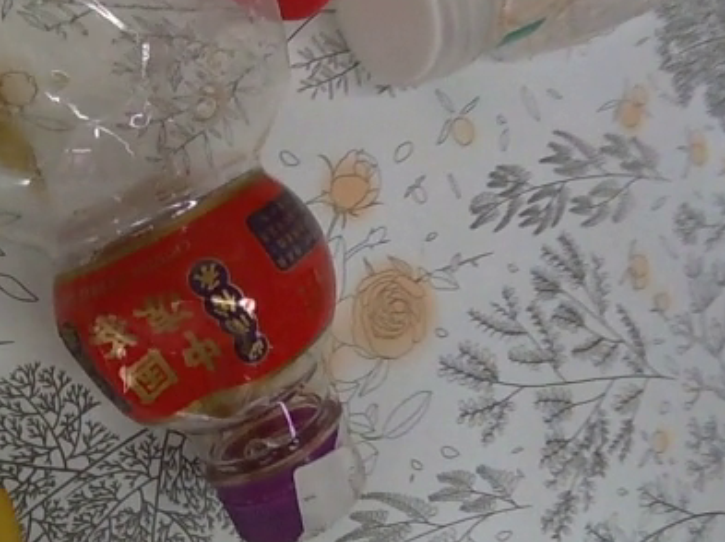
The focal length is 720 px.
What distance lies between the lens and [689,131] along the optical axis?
0.305 m

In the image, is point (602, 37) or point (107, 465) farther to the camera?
point (602, 37)

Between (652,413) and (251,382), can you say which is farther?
(652,413)

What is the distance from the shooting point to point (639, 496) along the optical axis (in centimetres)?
27.4

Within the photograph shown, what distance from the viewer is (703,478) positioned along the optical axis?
29.8cm

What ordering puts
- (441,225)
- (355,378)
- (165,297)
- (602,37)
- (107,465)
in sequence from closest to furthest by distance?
1. (165,297)
2. (107,465)
3. (355,378)
4. (441,225)
5. (602,37)

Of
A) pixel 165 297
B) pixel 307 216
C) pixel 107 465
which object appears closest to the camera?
pixel 165 297

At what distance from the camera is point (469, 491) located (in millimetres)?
227

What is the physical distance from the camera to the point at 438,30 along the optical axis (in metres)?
0.173

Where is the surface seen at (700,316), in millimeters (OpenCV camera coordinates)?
(142, 19, 302)

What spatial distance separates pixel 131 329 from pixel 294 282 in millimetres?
30

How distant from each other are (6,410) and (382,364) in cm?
10.0

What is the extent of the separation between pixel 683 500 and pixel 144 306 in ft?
0.818

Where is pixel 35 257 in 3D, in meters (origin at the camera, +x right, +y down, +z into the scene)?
(-0.073, -0.003, 0.160)

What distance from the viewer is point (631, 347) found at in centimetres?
27.6

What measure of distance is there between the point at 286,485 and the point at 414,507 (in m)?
0.079

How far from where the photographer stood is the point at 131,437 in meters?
0.170

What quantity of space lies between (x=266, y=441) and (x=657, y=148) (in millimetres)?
219

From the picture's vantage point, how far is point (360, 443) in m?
0.206

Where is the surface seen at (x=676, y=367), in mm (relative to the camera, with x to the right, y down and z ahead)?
(127, 39, 291)

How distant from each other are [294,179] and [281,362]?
0.076 m

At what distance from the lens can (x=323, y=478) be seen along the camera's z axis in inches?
5.92
